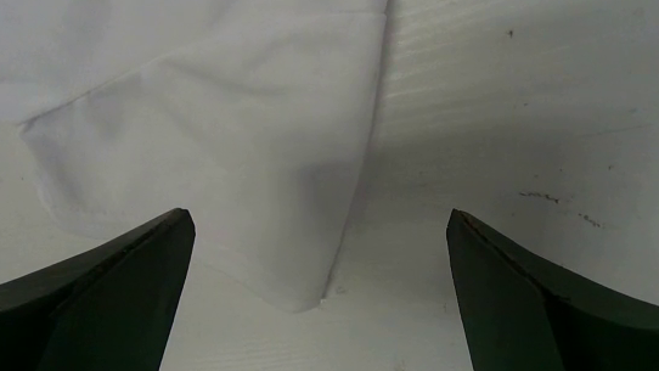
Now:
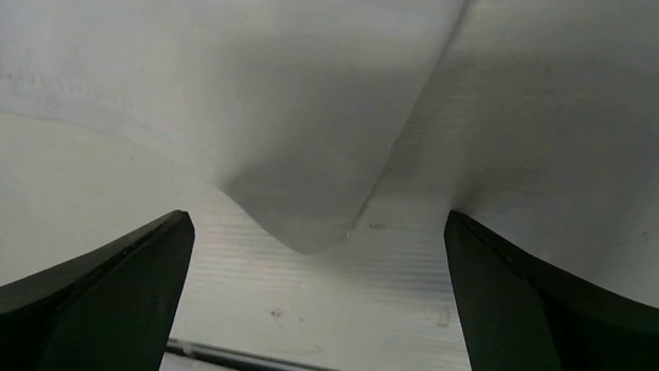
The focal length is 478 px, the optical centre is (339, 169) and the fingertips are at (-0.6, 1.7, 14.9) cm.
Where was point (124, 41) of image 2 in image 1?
[172, 181]
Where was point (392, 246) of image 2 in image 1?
[355, 307]
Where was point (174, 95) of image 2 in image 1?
[203, 213]
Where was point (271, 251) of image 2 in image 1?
[268, 327]
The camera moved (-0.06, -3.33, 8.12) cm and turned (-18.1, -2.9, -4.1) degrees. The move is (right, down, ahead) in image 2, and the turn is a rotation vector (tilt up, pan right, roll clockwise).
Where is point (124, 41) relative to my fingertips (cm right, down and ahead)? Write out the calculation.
Same point in image 1: (172, 181)
Lens distortion: small
Corrected for the turn = (172, 181) rotated by (18.1, 2.9, 4.1) degrees = (197, 15)
Disparity in x = 197 - 124 = 73 px
Pixels from centre = 197 - 339 = -142 px
Depth = (focal length * move right - pixels from centre * move ahead) / disparity = (478 * (-0.06) - (-142) * 8.12) / 73 = (-28.68 - (-1153.04)) / 73 = 1124.36 / 73 = 15.4 cm
Right of the camera = (x - centre x) * depth / focal length = (124 - 339) * 15.4 / 478 = -6.9 cm
Down from the camera = (y - centre y) * depth / focal length = (41 - 169) * 15.4 / 478 = -4.1 cm
Offset = (right, down, depth) - fingertips = (-6.9, -4.1, 15.4) - (-0.6, 1.7, 14.9) = (-6.3, -5.8, 0.5) cm
Would the fingertips close on that exact spot? no
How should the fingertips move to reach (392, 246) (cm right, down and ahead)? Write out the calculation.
Same point in image 1: (355, 307)
Lens distortion: small
Corrected for the turn = (355, 307) rotated by (18.1, 2.9, 4.1) degrees = (374, 154)
Disparity in y = 154 - 246 = -92 px
Pixels from centre = 154 - 169 = -15 px
Depth = (focal length * move down - pixels from centre * move ahead) / disparity = (478 * (-3.33) - (-15) * 8.12) / (-92) = (-1591.74 - (-121.8)) / (-92) = -1469.94 / (-92) = 16.0 cm
Right of the camera = (x - centre x) * depth / focal length = (392 - 339) * 16.0 / 478 = 1.8 cm
Down from the camera = (y - centre y) * depth / focal length = (246 - 169) * 16.0 / 478 = 2.6 cm
Offset = (right, down, depth) - fingertips = (1.8, 2.6, 16.0) - (-0.6, 1.7, 14.9) = (2.4, 0.9, 1.1) cm
Would the fingertips close on that exact spot? maybe
